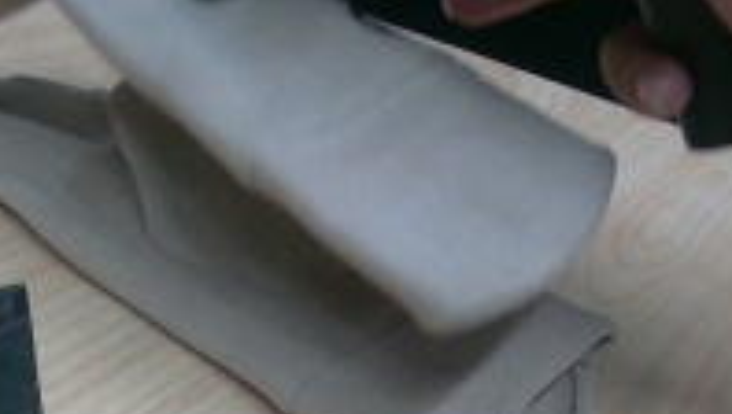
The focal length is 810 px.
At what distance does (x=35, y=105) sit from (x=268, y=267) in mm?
116

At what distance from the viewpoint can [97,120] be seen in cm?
27.7

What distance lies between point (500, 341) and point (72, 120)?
0.539ft

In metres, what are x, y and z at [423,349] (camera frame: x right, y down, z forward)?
(0.015, 0.037, 0.204)

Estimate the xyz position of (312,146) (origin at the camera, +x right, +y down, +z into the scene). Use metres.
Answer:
(-0.012, -0.013, 0.175)

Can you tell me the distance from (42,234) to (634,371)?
172mm

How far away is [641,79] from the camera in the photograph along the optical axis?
0.585 feet

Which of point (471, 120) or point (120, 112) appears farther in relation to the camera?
point (120, 112)

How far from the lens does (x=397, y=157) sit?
176 millimetres

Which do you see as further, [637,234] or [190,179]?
[637,234]

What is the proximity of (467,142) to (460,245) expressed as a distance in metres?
0.03

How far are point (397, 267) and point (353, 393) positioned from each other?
0.05m

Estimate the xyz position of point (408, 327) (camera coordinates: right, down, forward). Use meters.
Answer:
(0.011, 0.032, 0.211)

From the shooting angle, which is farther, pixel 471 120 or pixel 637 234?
pixel 637 234

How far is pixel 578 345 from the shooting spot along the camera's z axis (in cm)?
21.8

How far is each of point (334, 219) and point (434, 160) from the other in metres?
0.03

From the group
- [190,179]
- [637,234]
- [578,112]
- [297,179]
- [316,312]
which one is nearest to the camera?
[297,179]

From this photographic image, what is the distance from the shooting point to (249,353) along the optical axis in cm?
19.5

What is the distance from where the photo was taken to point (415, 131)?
18.2cm

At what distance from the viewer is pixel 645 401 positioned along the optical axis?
0.21 metres

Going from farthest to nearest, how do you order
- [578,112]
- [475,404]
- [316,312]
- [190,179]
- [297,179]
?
[578,112] → [190,179] → [316,312] → [475,404] → [297,179]

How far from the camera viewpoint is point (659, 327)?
24.5 cm

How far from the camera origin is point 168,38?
0.640ft
